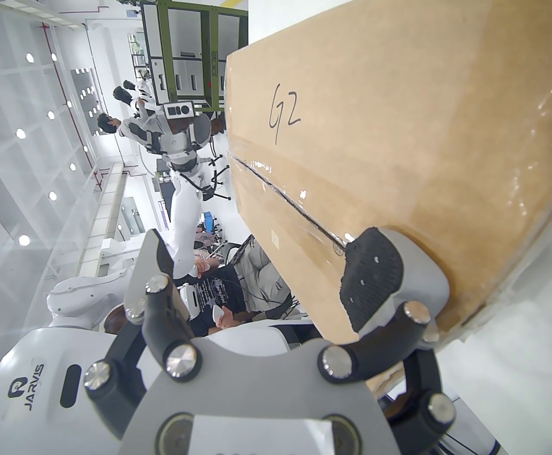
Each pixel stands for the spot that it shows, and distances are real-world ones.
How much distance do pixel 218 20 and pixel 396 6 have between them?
1.675 meters

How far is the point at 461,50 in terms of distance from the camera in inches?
2.13

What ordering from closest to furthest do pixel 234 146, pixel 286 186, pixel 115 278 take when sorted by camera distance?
pixel 286 186
pixel 234 146
pixel 115 278

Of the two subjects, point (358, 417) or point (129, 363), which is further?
point (129, 363)

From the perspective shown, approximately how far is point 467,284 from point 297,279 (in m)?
0.141

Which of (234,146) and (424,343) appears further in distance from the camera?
(234,146)

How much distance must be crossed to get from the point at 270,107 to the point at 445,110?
130mm

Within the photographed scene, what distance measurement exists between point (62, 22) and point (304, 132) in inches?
303.40

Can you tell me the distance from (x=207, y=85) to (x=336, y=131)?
73.77 inches

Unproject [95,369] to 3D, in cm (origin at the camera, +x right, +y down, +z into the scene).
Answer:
(-5.3, 4.6, 5.8)

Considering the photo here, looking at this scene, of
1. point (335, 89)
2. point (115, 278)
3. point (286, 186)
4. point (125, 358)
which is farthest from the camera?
point (115, 278)

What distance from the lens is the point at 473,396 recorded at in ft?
0.709

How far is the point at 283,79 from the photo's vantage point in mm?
141

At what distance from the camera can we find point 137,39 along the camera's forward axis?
445.1 cm

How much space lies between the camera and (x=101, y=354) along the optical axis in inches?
14.83

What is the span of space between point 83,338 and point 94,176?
7037mm

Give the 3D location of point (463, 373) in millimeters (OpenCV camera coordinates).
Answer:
(238, 189, 226)

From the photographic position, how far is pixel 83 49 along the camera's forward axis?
4496mm

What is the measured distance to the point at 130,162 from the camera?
18.588 feet

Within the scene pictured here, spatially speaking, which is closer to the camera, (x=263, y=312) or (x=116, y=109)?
(x=263, y=312)

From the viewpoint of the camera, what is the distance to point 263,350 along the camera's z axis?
492mm

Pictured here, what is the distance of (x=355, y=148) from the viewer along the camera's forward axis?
100 mm

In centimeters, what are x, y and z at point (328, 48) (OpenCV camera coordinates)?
(3.0, -8.7, 9.9)
